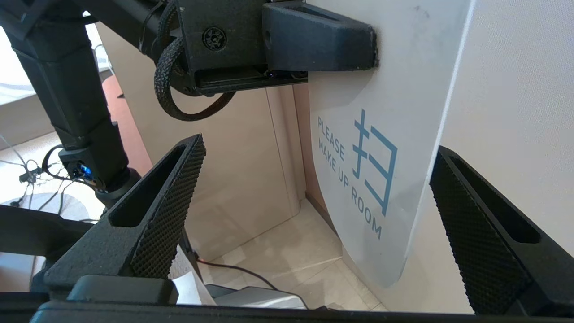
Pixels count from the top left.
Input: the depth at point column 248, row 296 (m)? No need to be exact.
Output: 0.77 meters
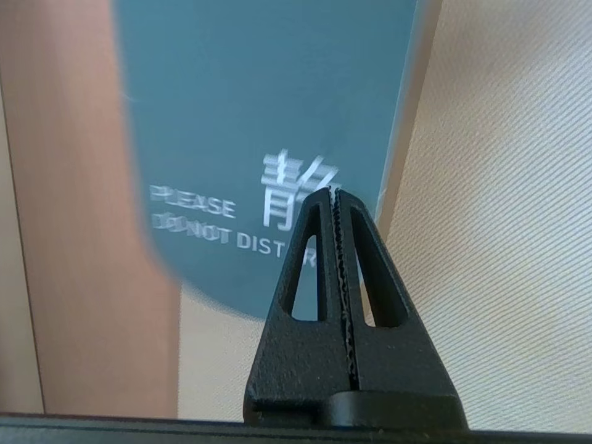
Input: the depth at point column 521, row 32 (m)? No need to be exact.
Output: 0.10 meters
